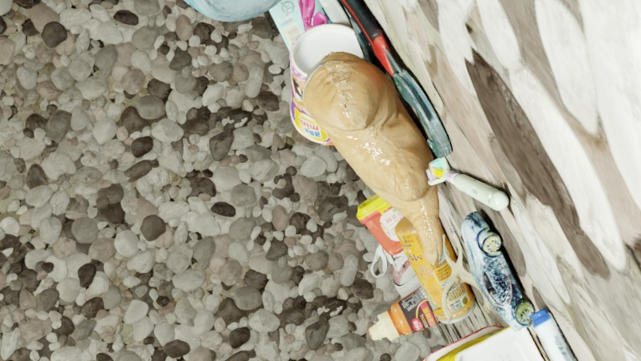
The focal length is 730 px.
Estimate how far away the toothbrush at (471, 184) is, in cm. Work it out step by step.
Edge pixels: (426, 169), (509, 201)
Physical size across the line of sight ≈ 6.9 cm
Size in the image = √((509 − 426)² + (201 − 169)²) = 89 px
Depth = focal length × physical size / size in the image = 730 × 6.9 / 89 = 56.6 cm
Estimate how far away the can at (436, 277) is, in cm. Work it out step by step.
Edge pixels: (403, 218), (454, 323)
Physical size across the line of sight ≈ 15.1 cm
Size in the image = √((454 − 403)² + (323 − 218)²) = 117 px
Depth = focal length × physical size / size in the image = 730 × 15.1 / 117 = 94.2 cm
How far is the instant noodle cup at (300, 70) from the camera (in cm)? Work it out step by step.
Edge pixels: (341, 24), (302, 136)
Physical size across the line of sight ≈ 13.1 cm
Size in the image = √((341 − 302)² + (136 − 24)²) = 119 px
Depth = focal length × physical size / size in the image = 730 × 13.1 / 119 = 80.4 cm
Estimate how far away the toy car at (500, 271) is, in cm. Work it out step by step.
Edge pixels: (467, 215), (520, 328)
Physical size across the line of sight ≈ 10.3 cm
Size in the image = √((520 − 467)² + (328 − 215)²) = 125 px
Depth = focal length × physical size / size in the image = 730 × 10.3 / 125 = 60.2 cm
